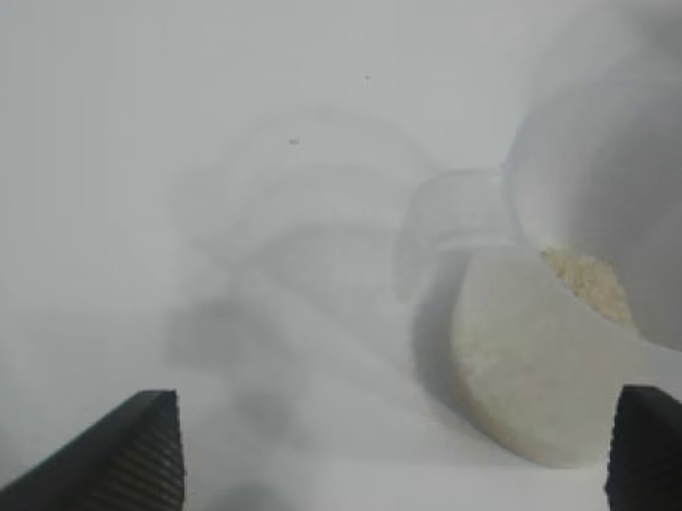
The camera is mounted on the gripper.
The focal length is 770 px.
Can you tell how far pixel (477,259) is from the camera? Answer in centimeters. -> 24.9
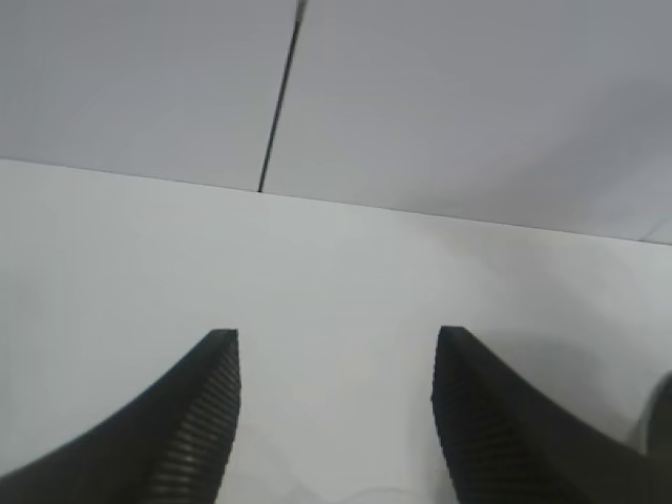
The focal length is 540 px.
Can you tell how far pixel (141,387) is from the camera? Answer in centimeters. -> 31.8
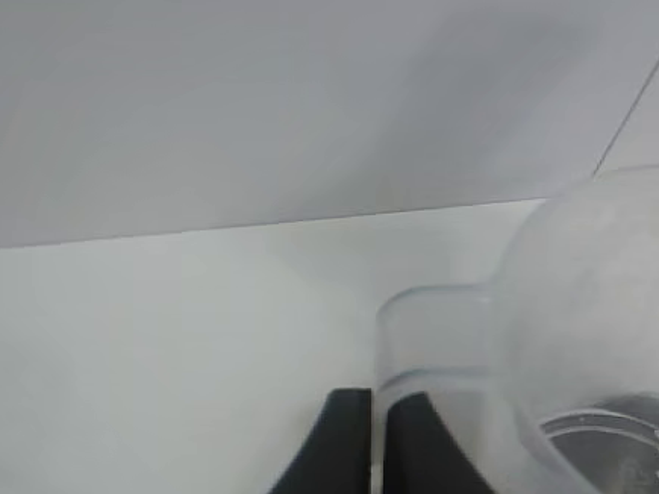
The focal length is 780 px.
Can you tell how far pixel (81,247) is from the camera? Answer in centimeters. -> 46.7
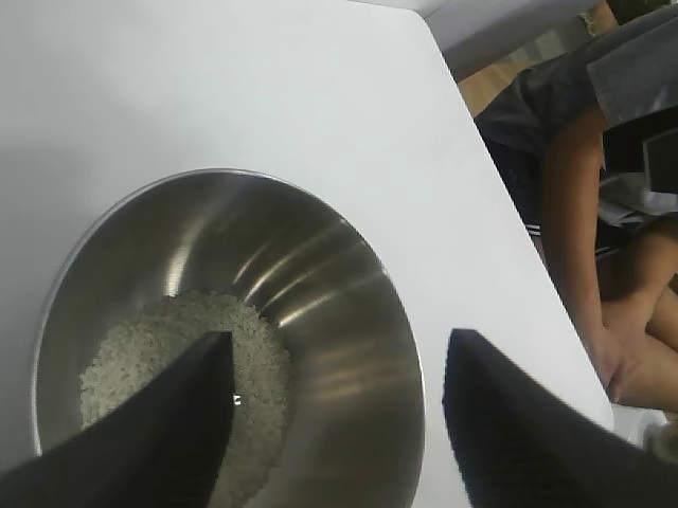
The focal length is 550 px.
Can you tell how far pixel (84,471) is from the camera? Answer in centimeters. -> 6.6
